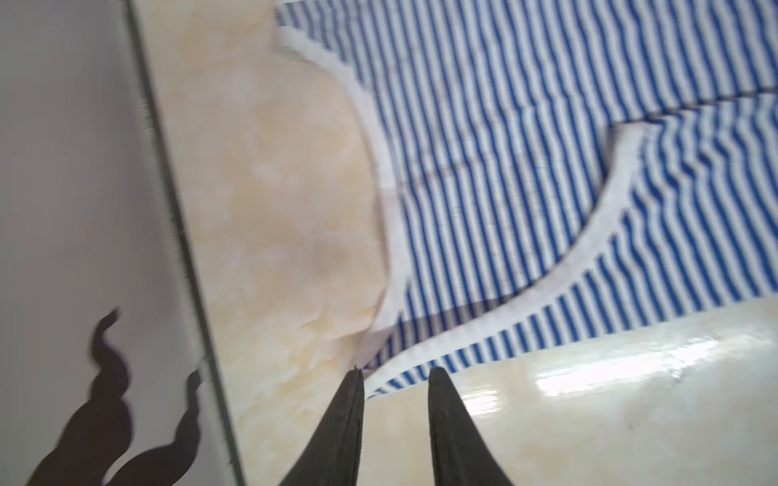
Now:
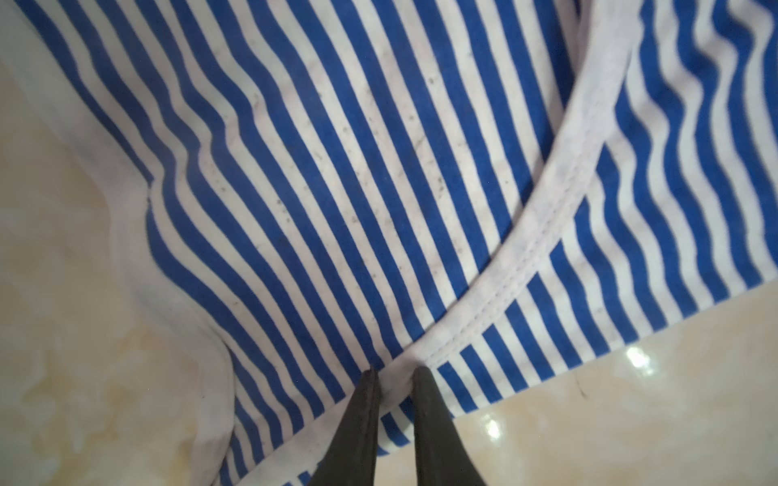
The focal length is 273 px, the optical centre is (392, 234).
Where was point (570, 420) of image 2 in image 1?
[618, 446]
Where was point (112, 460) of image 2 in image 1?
[323, 381]
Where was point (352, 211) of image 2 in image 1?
[505, 275]
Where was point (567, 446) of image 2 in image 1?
[615, 467]
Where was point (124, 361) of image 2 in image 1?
[357, 323]
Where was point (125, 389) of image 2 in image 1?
[351, 339]
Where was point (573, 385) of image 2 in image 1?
[622, 418]
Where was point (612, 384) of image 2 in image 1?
[649, 426]
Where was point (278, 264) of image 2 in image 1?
[459, 292]
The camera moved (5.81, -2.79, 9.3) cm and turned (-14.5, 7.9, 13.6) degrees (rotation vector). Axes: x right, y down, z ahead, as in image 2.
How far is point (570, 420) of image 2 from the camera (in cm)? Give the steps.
In image 1: (618, 446)
Lens distortion: small, but non-square pixels can throw off triangulation
Depth ≈ 10.5 cm
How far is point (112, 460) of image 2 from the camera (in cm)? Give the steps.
In image 1: (323, 381)
Lens distortion: small, but non-square pixels can throw off triangulation
Depth ≈ 11.2 cm
